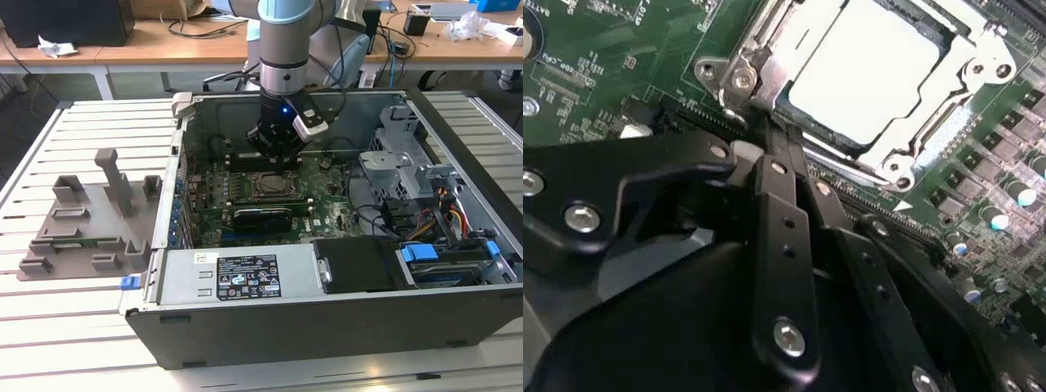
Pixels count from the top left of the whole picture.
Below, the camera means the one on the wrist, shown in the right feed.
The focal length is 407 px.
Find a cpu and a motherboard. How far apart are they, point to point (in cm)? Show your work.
Cpu: at (861, 71), depth ≈ 14.2 cm
Motherboard: at (594, 32), depth ≈ 14.2 cm
Offset in the image plane ≈ 9.5 cm
Depth offset = 14.2 - 14.2 = 0.0 cm
Distance = sqrt(offset in the image plane^2 + depth offset^2) = sqrt(9.5^2 + 0.0^2) = 9.5 cm
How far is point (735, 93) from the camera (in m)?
0.15
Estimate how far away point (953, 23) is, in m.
0.14
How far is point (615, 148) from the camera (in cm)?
9.4
